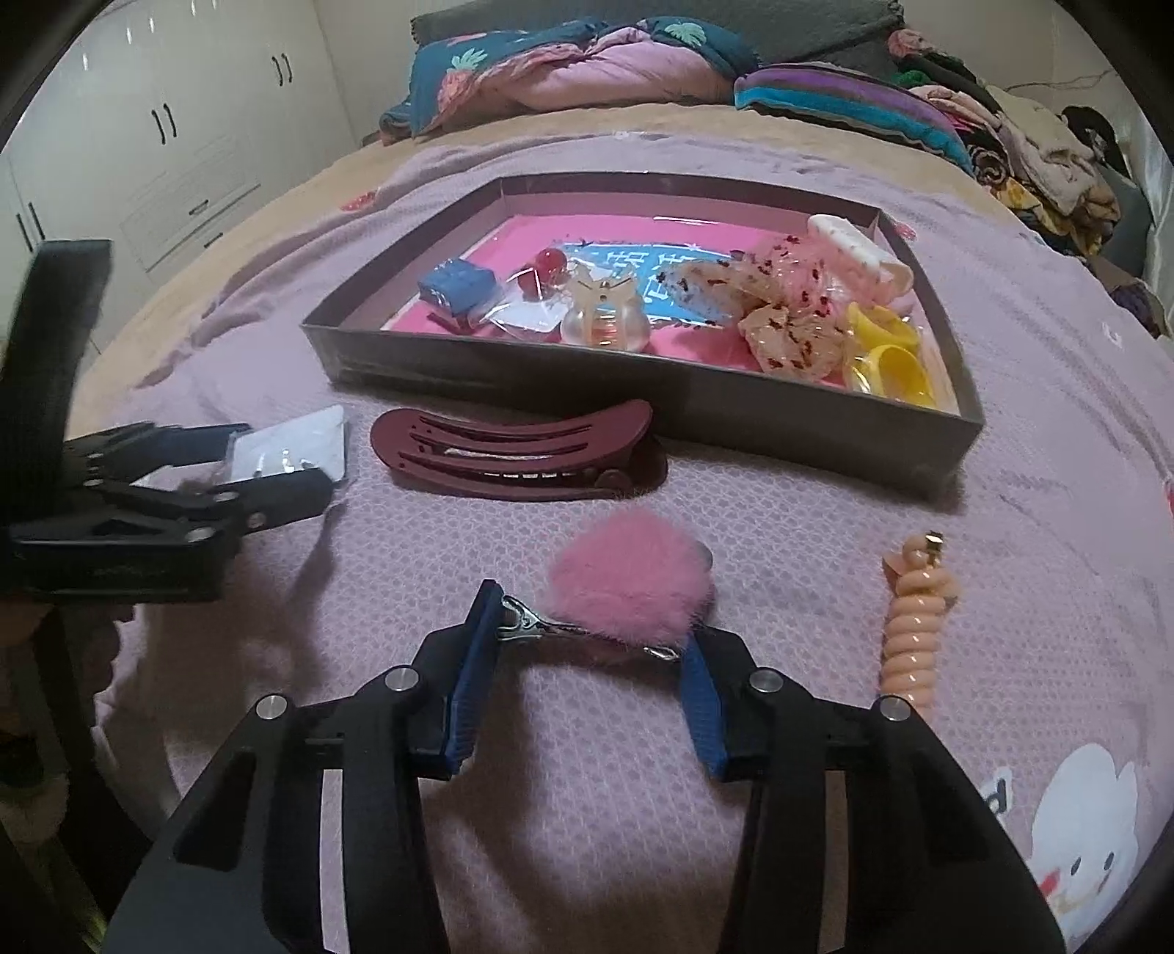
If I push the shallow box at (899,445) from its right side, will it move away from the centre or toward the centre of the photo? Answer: Toward the centre.
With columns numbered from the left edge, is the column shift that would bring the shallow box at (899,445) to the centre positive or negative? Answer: Negative.
